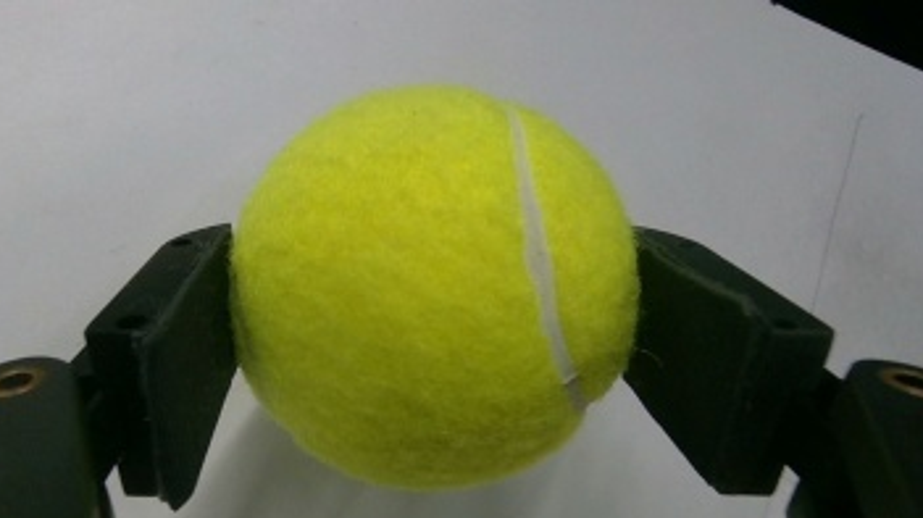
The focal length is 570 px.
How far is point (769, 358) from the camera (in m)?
0.075
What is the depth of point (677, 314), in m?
0.091
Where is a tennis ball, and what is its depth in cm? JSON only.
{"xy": [432, 261], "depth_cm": 7.9}
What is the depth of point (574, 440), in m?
0.144
